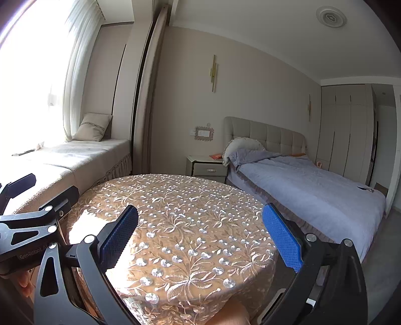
What's the range from the camera to the spot at pixel column 86, row 118? 1.33 m
Estimate the camera's range to the blue cover located at column 313, row 190. 0.93 m
Need depth of the spot at pixel column 282, row 208 from the camera. 1.01 m
the depth at the bedside cabinet located at column 208, row 167? 1.87 m
Give the depth of the spot at pixel column 173, row 57 relative to the camera. 1.78 m
